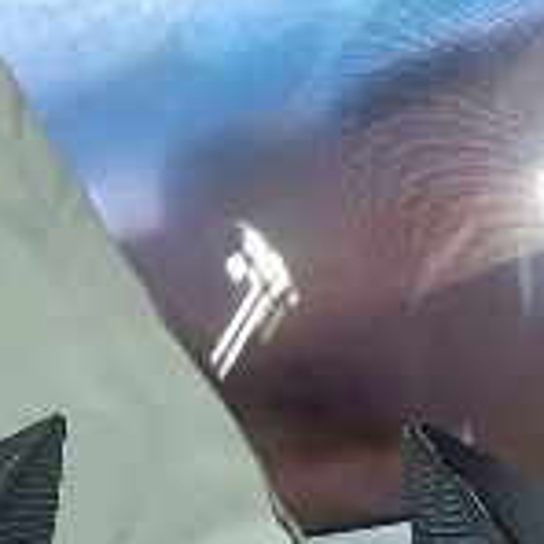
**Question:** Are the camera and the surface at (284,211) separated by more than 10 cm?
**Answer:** yes

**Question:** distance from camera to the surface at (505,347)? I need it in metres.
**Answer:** Roughly 0.266 m.

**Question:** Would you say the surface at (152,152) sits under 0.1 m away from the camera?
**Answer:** no

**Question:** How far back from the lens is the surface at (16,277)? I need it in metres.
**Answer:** Depth: 0.287 m.

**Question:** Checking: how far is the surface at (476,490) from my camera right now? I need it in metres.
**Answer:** It's 0.147 m away.

